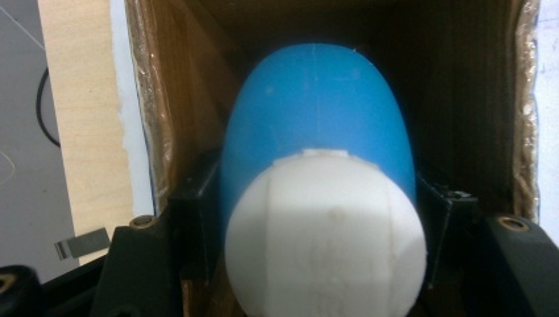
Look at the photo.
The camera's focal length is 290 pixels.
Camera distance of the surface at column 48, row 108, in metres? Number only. 1.045
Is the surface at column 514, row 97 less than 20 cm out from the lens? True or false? True
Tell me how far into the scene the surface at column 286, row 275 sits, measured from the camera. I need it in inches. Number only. 2.4
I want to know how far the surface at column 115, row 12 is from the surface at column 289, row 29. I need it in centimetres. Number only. 20.2
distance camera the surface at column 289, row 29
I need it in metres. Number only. 0.153
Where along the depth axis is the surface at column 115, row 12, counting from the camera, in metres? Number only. 0.262
